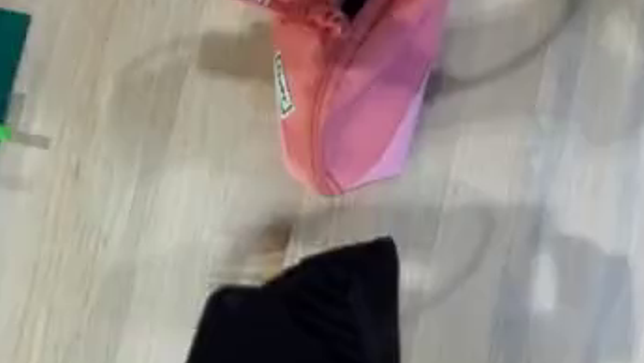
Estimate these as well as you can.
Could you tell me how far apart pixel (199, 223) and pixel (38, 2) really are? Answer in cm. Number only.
18.4
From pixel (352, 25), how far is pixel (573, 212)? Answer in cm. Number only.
18.5
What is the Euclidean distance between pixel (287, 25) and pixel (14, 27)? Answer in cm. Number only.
20.7
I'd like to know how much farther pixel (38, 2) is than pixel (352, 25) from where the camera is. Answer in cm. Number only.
12.0
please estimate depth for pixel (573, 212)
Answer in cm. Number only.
41.9
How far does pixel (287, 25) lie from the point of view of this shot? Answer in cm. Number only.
38.3
